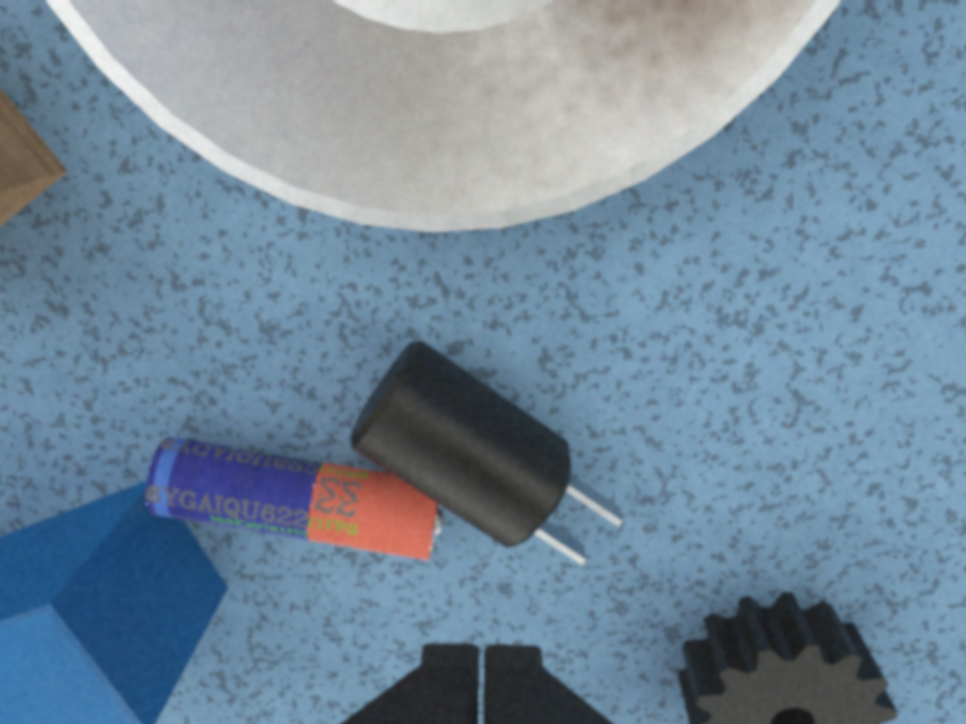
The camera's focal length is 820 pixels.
Prompt: Looking at the gripper, is the block at [58, 639] off to its left or its right?
Response: left

Prompt: Sighting down the gripper, is the charger within 4cm of that line? Reply YES or NO.
Response: YES

Prompt: how far should the hand go to the side and up or down to be in front of the battery
Give it in cm.
Response: 4.3cm left, then 0.7cm up

